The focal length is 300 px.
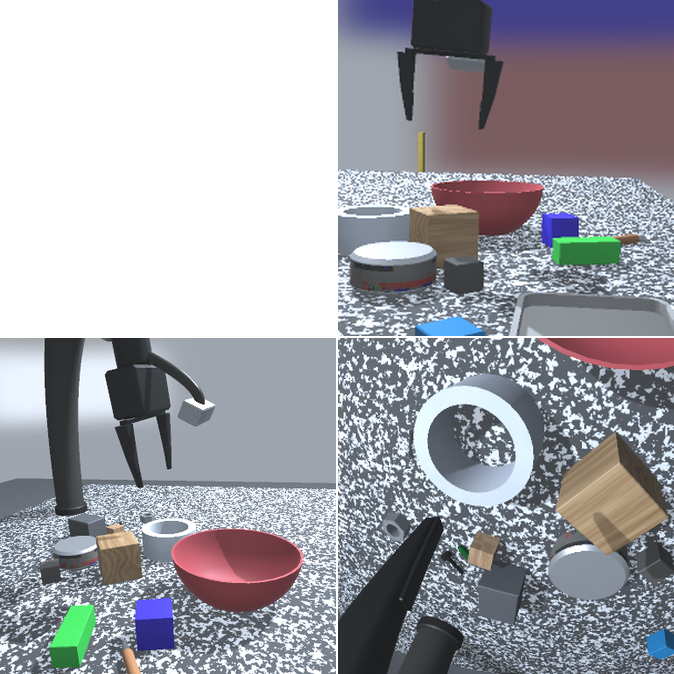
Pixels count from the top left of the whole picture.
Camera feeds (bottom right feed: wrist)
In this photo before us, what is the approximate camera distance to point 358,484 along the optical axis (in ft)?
1.199

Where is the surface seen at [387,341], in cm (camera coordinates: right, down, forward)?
(-12.3, -15.2, 24.6)

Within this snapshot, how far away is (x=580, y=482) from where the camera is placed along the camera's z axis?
22.1 centimetres

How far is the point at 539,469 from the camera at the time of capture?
0.277 metres

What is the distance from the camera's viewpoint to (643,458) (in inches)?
9.48

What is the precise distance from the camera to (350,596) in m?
0.579

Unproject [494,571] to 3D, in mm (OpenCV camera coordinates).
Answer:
(-16, 77, 350)

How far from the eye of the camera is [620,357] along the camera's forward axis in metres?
0.153

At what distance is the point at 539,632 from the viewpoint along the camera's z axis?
0.441m

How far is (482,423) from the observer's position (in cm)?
26.7

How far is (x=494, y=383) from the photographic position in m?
0.214

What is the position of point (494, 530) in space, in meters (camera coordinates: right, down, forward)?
(-0.014, 0.027, 0.337)
